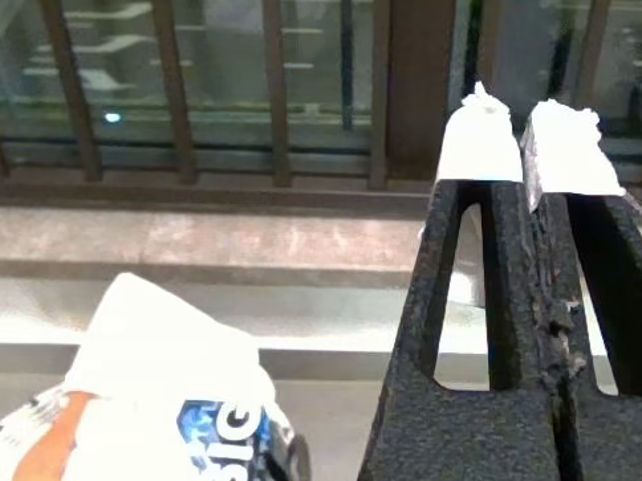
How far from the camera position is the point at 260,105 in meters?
1.11

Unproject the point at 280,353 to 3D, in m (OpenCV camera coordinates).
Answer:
(-0.053, 0.160, 1.287)

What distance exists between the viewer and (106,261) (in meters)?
1.15

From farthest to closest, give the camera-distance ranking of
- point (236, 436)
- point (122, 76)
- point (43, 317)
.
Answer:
point (43, 317)
point (122, 76)
point (236, 436)

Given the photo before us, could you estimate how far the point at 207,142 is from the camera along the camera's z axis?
45.55 inches

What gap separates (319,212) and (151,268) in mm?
224

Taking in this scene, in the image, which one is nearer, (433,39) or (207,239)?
(433,39)

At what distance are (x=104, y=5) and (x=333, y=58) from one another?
27.0 centimetres

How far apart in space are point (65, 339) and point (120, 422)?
1.387 ft

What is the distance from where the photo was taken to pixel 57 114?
1149 mm

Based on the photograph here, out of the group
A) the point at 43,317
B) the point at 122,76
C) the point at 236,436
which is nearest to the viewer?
the point at 236,436

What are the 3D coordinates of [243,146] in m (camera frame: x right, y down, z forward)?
(-0.098, -0.126, 1.153)

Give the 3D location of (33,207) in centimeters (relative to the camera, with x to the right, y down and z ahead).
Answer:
(-37.3, -4.7, 120.4)

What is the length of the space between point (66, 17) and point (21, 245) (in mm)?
310

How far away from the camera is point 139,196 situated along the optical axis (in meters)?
1.17

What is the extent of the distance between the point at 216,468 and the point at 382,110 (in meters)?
0.46

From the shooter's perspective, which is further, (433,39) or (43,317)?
(43,317)

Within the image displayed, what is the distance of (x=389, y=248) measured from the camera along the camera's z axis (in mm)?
1126

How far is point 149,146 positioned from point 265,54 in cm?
22.4

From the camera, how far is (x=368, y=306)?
47.69 inches

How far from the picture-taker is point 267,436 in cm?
88.4

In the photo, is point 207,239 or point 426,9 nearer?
point 426,9

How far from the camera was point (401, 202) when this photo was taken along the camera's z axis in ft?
3.71
